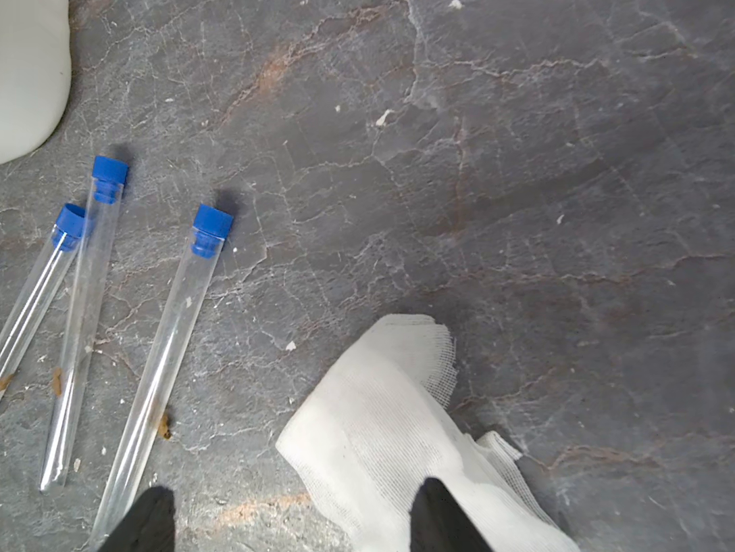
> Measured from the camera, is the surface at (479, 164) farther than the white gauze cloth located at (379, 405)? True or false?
True
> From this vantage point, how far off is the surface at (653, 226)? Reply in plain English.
The surface at (653, 226) lies at roughly 16.8 cm from the camera.
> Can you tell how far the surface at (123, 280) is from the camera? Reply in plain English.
The camera sees the surface at (123, 280) at a depth of 20.9 cm.
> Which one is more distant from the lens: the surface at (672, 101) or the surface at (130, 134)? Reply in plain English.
Between the surface at (672, 101) and the surface at (130, 134), the object deeper in the scene is the surface at (130, 134).
